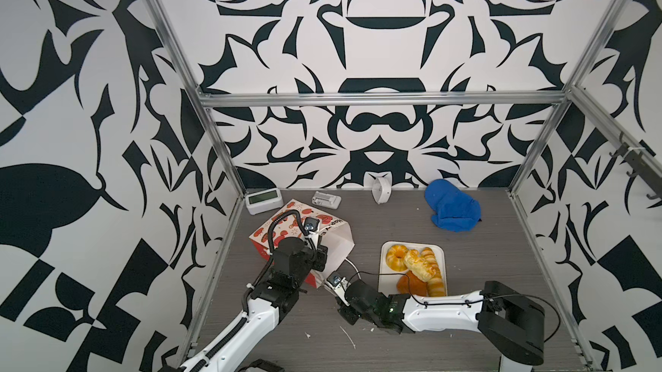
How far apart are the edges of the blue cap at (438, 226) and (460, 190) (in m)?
0.192
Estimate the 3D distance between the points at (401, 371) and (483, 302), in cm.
41.6
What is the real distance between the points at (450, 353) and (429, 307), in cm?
34.5
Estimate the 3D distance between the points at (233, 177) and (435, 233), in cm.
84.5
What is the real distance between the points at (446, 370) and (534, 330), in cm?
39.5
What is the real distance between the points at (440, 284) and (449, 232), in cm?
23.7
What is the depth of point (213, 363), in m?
0.442
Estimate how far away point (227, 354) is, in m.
0.459
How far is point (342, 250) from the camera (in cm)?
98.5
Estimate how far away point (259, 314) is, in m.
0.538
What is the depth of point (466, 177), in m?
1.240
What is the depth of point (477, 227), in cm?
110.9
